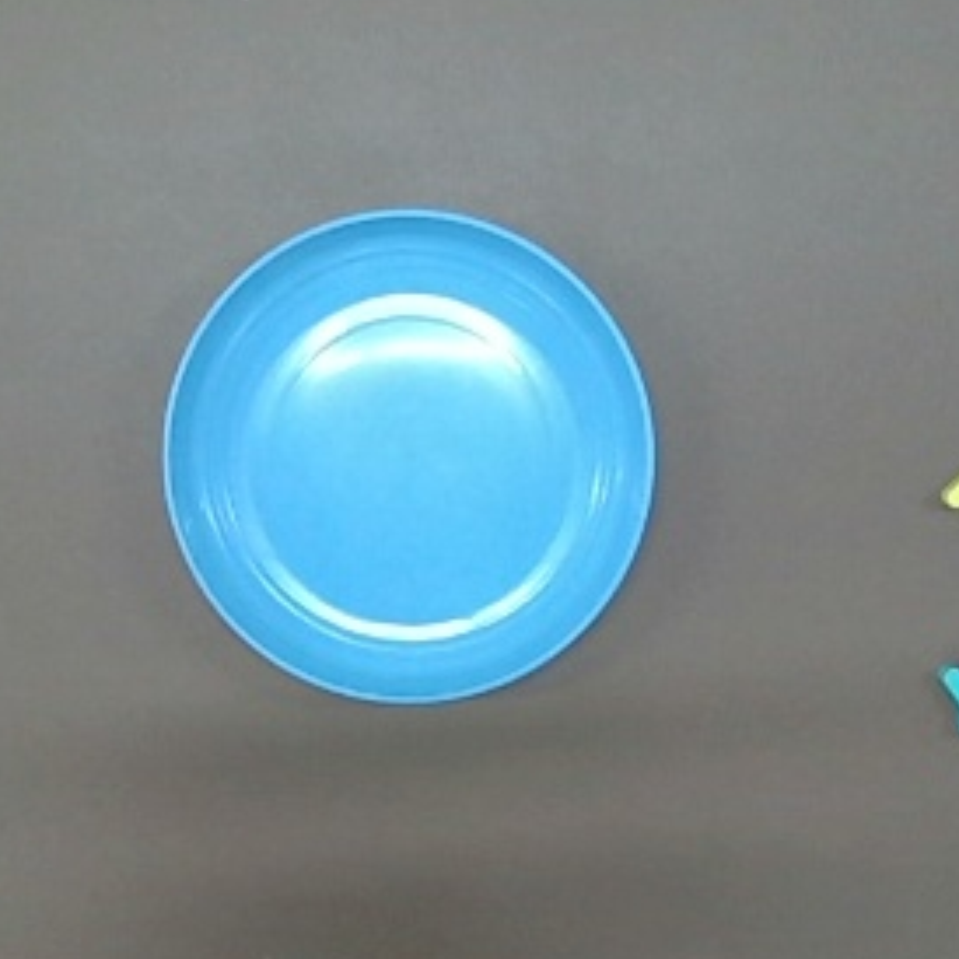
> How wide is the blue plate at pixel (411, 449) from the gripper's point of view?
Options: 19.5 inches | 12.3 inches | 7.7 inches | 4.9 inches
7.7 inches
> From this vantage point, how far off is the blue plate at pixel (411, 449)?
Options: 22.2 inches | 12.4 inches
22.2 inches
